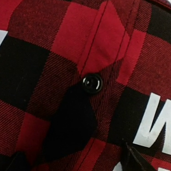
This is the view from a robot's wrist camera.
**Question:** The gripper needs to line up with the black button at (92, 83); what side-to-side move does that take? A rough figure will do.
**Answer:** Right: 0.01 m

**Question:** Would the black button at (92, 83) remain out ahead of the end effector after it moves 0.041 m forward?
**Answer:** Nope

